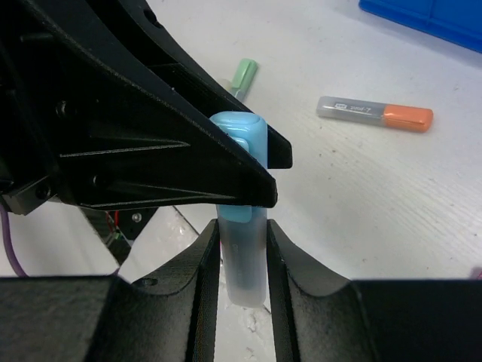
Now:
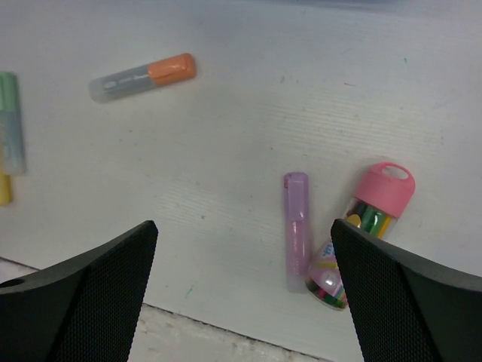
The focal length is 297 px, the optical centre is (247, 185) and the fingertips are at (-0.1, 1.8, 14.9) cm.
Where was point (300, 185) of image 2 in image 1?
out of view
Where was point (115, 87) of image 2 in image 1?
[344, 110]
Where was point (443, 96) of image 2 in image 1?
out of view
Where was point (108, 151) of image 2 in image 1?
[304, 159]
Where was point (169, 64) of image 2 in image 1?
[409, 112]
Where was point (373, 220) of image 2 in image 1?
out of view
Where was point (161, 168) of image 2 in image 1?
[346, 196]
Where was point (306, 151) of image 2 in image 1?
out of view
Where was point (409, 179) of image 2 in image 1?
out of view
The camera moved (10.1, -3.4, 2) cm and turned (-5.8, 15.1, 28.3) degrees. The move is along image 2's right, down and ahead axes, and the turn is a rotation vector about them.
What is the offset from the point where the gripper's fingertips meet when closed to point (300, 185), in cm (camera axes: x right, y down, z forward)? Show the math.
Same point in image 1: out of view, so can't triangulate
Depth ≈ 27.9 cm
Right of the camera = (x - centre x) × depth / focal length = (300 - 247) × 27.9 / 297 = 5.0 cm
Down from the camera = (y - centre y) × depth / focal length = (185 - 185) × 27.9 / 297 = 0.0 cm
Offset = (right, down, depth) - fingertips = (5.0, 0.0, 27.9) - (-0.1, 1.8, 14.9) = (5.1, -1.8, 13.0) cm
If I closed now, would that point be between the fingertips? no
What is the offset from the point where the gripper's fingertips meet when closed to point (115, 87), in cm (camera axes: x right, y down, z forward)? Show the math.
Same point in image 1: (344, 110)
Lens distortion: small
Corrected for the turn = (344, 110) rotated by (5.8, -15.1, -28.3) degrees = (214, 62)
Disparity in x = 214 - 115 = 99 px
Pixels from centre = 214 - 247 = -33 px
Depth = (focal length × move right - pixels from centre × move ahead) / disparity = (297 × 10.1 - (-33) × 2) / 99 = (2999.7 - (-66)) / 99 = 3065.7 / 99 = 31.0 cm
Right of the camera = (x - centre x) × depth / focal length = (115 - 247) × 31.0 / 297 = -13.8 cm
Down from the camera = (y - centre y) × depth / focal length = (87 - 185) × 31.0 / 297 = -10.2 cm
Offset = (right, down, depth) - fingertips = (-13.8, -10.2, 31.0) - (-0.1, 1.8, 14.9) = (-13.7, -12.0, 16.1) cm
If I closed now, would that point be between the fingertips? no
